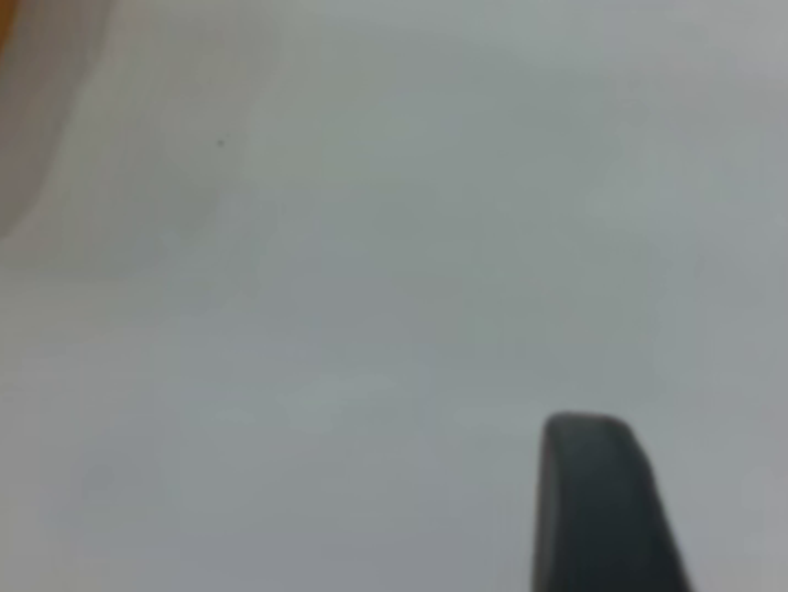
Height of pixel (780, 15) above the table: 0.0 inches
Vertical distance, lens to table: 16.5 inches
